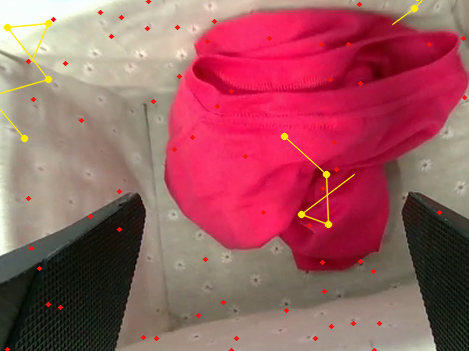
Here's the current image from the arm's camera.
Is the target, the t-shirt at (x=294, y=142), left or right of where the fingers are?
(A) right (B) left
A
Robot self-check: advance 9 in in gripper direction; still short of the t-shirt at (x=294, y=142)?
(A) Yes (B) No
B
